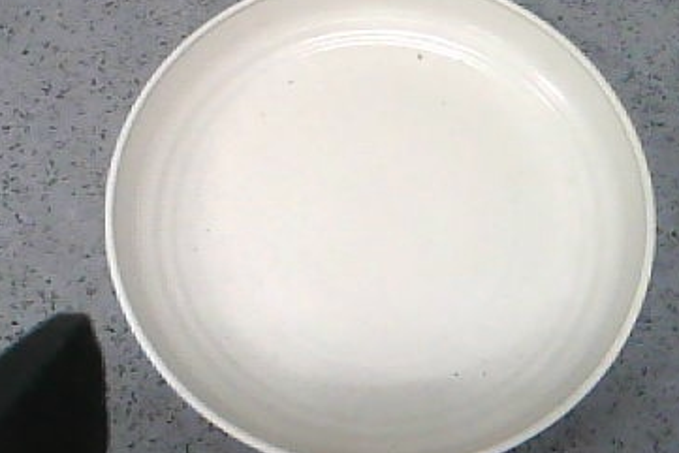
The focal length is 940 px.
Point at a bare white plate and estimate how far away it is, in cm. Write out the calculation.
Location: (382, 217)
Edges: (106, 222), (653, 222)
Apparent size = 653 - 106 = 547 px
True size ≈ 19.1 cm
Depth = focal length · true size / apparent size = 940 · 19.1 / 547 = 32.8 cm
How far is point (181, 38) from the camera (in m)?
0.391
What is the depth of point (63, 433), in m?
0.106
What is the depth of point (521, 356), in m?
0.325
